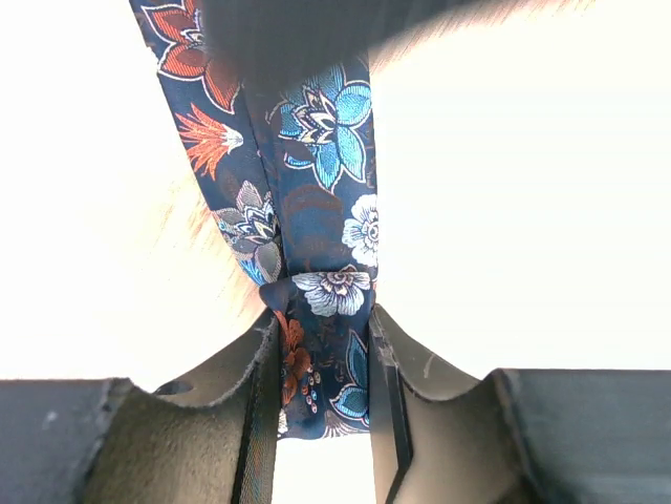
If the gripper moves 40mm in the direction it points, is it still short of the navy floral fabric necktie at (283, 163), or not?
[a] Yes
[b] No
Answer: b
